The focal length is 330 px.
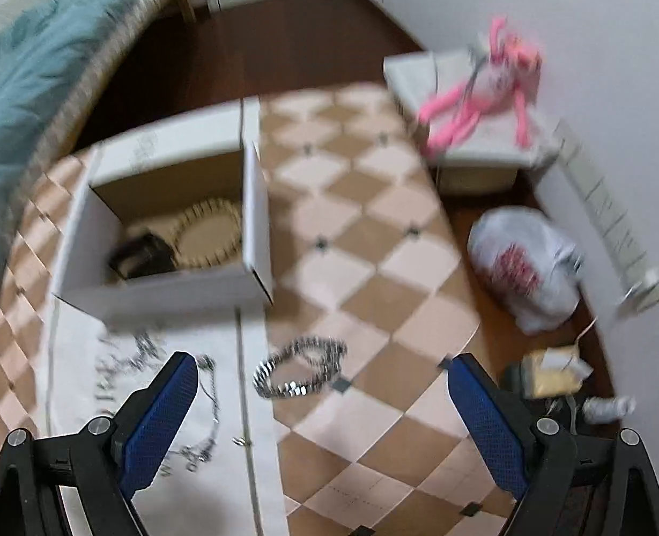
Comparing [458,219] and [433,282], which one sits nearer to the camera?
[433,282]

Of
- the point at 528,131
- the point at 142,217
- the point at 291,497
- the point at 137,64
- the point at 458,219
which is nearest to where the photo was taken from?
the point at 291,497

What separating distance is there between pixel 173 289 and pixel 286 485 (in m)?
0.166

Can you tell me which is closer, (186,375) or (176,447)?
(186,375)

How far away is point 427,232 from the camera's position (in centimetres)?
28.9

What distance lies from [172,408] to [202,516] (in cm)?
19.2

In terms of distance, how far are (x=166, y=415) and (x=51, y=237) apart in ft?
1.315

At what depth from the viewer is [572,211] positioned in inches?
23.97

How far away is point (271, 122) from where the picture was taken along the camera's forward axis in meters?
0.369

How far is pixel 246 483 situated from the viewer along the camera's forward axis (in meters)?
0.205

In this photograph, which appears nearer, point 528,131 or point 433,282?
point 433,282

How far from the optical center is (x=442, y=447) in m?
0.209

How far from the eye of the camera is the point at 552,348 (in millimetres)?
639

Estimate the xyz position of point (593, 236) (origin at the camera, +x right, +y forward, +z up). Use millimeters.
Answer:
(582, 554, 68)

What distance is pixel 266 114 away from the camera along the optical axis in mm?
377

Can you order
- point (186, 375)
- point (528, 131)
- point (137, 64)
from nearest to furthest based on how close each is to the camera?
point (186, 375) < point (528, 131) < point (137, 64)

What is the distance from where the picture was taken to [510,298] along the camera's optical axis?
622mm

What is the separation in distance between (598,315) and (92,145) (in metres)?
1.823

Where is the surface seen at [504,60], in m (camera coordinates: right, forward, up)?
(0.410, 0.577, 0.477)

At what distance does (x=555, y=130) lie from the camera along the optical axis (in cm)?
58.6

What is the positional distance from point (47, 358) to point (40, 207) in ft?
0.809

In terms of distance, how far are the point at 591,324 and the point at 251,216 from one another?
0.773m

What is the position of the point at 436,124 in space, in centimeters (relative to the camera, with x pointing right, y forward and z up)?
(25.3, 69.8, 33.5)
